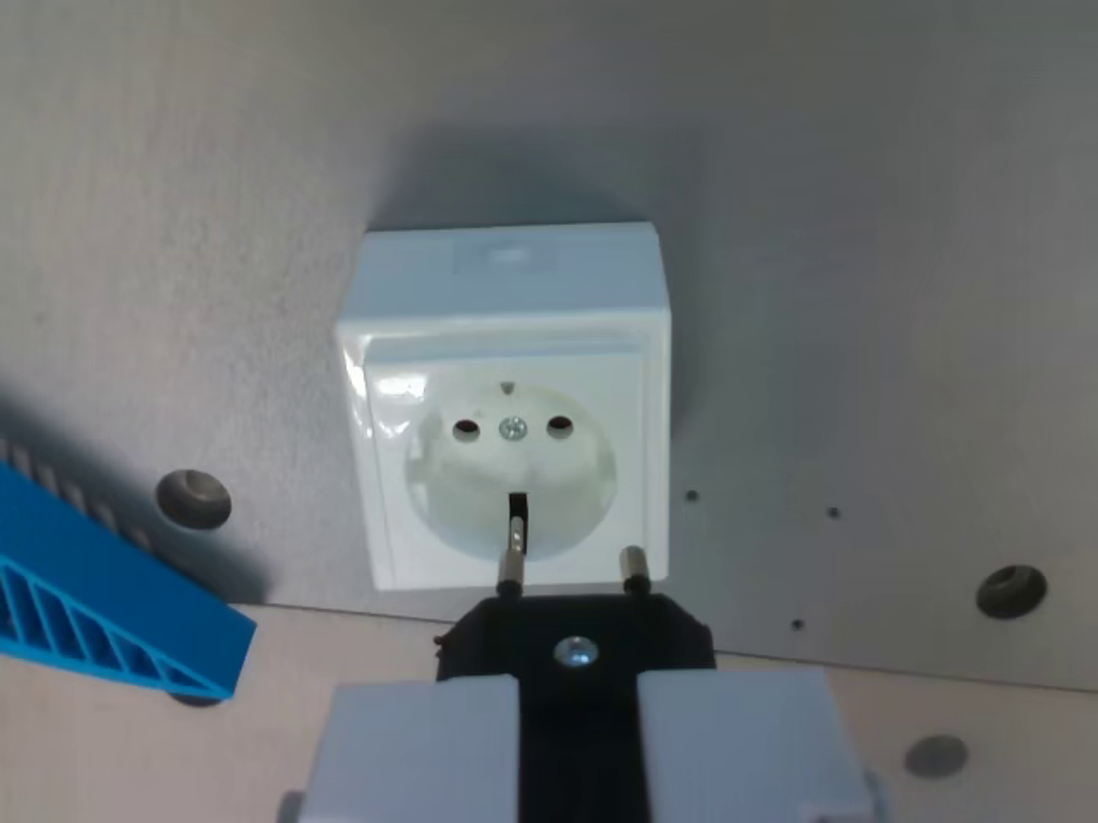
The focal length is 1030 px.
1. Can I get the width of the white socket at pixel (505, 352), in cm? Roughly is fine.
Approximately 6 cm.
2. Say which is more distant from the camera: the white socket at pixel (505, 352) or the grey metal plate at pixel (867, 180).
The grey metal plate, it's more distant.
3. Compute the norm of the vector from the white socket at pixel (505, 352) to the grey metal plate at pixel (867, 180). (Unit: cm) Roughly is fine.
About 9 cm.
